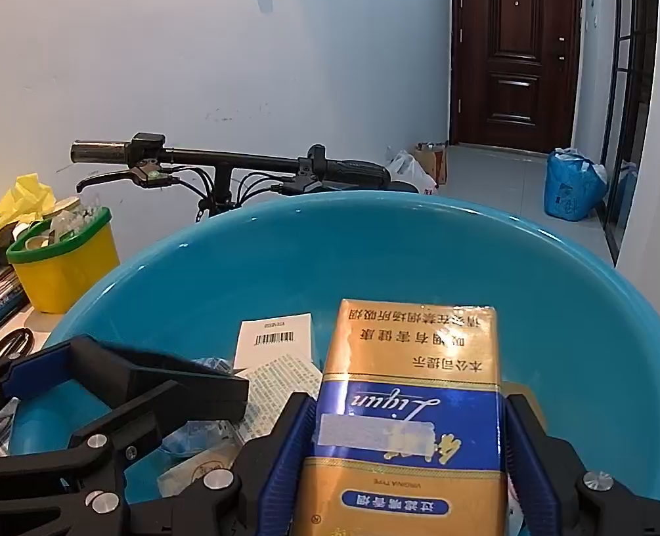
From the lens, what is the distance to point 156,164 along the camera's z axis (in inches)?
20.42

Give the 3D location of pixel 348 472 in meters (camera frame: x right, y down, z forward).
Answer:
(0.003, 0.051, 0.093)

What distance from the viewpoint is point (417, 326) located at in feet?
0.400

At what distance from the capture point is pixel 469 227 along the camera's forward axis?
283mm

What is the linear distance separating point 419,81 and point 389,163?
0.806 meters

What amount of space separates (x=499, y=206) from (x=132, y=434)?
2572 millimetres

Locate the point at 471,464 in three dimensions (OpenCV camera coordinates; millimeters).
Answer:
(34, 50, 89)

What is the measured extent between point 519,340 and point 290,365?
5.85 inches

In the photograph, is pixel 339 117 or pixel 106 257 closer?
pixel 106 257

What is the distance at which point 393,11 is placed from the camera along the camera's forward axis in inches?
76.57

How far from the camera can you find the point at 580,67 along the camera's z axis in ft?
9.104

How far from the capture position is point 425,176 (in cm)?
210.8

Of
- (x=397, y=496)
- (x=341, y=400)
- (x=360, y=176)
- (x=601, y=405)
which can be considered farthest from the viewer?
(x=360, y=176)

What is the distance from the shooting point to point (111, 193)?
2.565ft

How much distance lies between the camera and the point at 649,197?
3.486 ft

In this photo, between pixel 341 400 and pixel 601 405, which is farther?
pixel 601 405

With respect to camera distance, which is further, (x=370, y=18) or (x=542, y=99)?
(x=542, y=99)

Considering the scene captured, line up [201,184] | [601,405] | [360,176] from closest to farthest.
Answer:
[601,405]
[201,184]
[360,176]

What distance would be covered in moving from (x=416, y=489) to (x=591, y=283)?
0.590ft

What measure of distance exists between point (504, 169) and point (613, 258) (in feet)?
5.010

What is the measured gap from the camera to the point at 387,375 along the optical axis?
111 mm

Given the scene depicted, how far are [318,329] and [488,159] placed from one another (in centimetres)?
341.1

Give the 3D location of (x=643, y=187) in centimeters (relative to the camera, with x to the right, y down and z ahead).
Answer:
(113.1, -32.7, 113.8)
